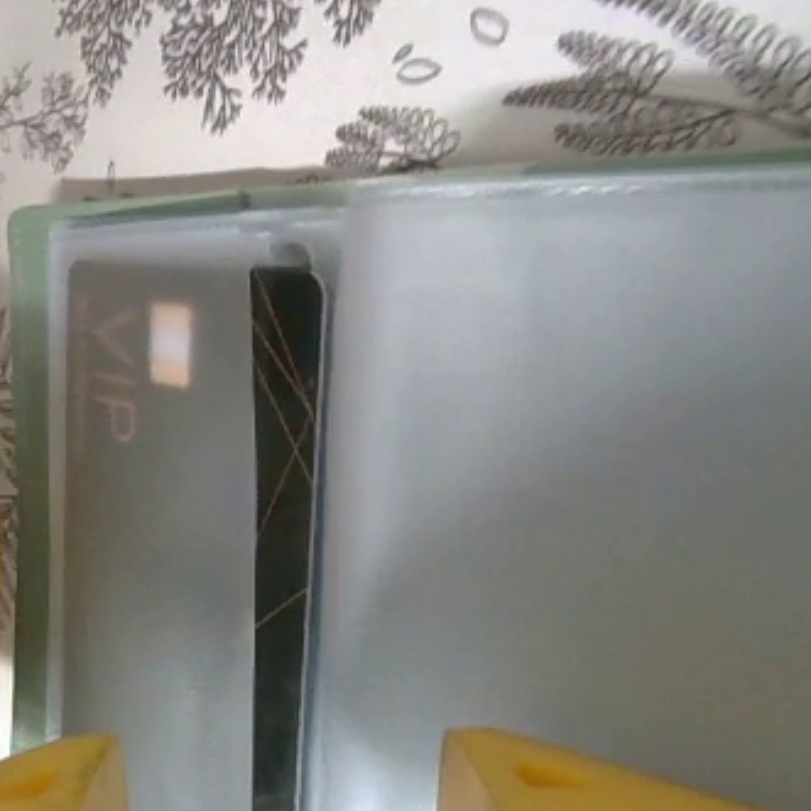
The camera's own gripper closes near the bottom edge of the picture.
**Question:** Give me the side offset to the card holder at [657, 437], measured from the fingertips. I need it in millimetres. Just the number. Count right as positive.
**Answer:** 33

